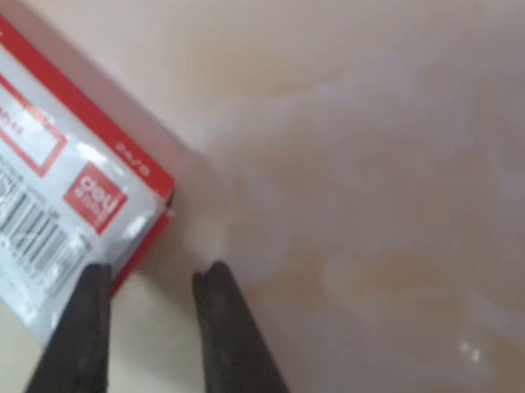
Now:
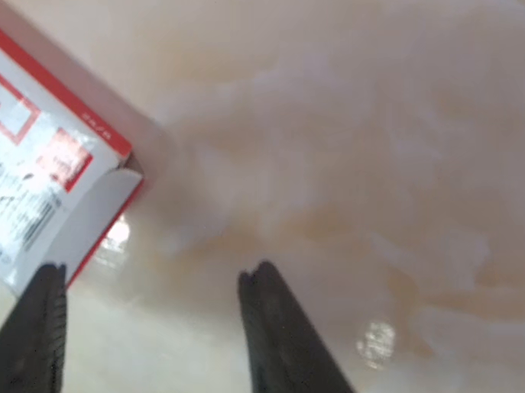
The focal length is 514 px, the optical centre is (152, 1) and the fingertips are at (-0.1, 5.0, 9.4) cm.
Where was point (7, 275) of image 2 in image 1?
[25, 315]
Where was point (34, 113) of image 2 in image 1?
[59, 142]
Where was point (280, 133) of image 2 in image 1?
[350, 159]
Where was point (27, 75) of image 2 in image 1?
[51, 97]
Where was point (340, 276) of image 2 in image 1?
[426, 339]
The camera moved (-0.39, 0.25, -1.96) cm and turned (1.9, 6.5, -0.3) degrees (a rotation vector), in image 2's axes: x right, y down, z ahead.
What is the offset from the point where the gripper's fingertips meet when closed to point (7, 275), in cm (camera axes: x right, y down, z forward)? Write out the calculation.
Match in image 1: (25, 315)
Lens distortion: small
Corrected for the turn = (25, 315) rotated by (-1.9, -6.5, 0.3) degrees = (-44, 350)
Disparity in y = 350 - 275 = 75 px
Pixels from centre = 350 - 1 = 349 px
Depth = (focal length * move down - pixels from centre * move ahead) / disparity = (514 * 0.25 - 349 * (-1.96)) / 75 = (128.5 - (-684.04)) / 75 = 812.54 / 75 = 10.8 cm
Right of the camera ~ -3.1 cm
Down from the camera ~ 5.4 cm
From the fingertips = (right, down, depth) - fingertips = (-3.1, 5.4, 10.8) - (-0.1, 5.0, 9.4) = (-3.0, 0.4, 1.4) cm
Between the fingers? maybe
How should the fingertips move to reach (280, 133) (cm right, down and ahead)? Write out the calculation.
Match in image 1: (350, 159)
Lens distortion: small
Corrected for the turn = (350, 159) rotated by (-1.9, -6.5, 0.3) degrees = (286, 173)
Disparity in y = 173 - 133 = 40 px
Pixels from centre = 173 - 1 = 172 px
Depth = (focal length * move down - pixels from centre * move ahead) / disparity = (514 * 0.25 - 172 * (-1.96)) / 40 = (128.5 - (-337.12)) / 40 = 465.62 / 40 = 11.6 cm
Right of the camera ~ 2.9 cm
Down from the camera ~ 2.8 cm
From the fingertips = (right, down, depth) - fingertips = (2.9, 2.8, 11.6) - (-0.1, 5.0, 9.4) = (3.0, -2.2, 2.2) cm
Between the fingers? no
